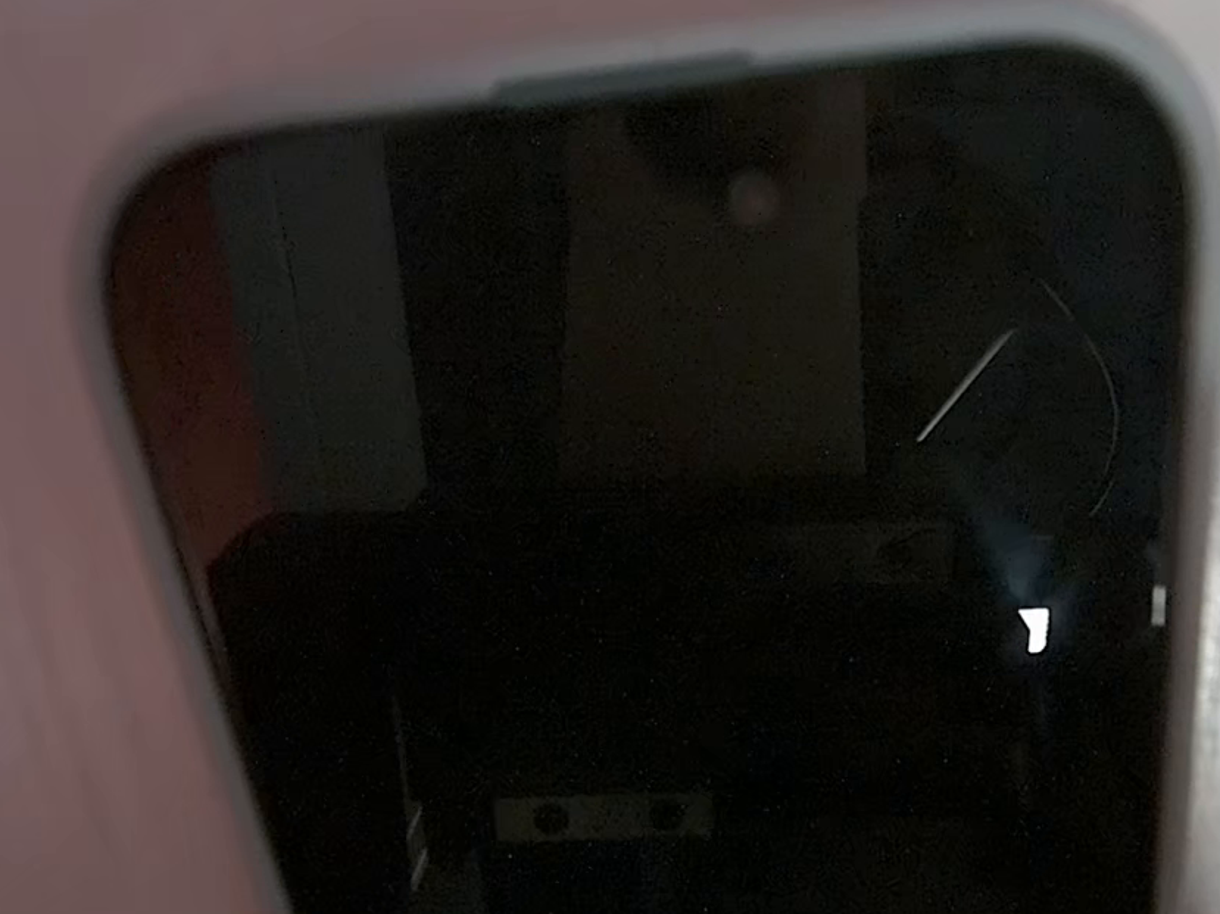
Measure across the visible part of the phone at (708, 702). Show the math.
True size: about 7.7 cm
Edge pixels: (227, 702), (1188, 702)
Size in the image = 1188 - 227 = 961 px
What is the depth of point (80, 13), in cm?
6.6
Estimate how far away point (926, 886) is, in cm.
8.5
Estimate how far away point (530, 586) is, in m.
0.075
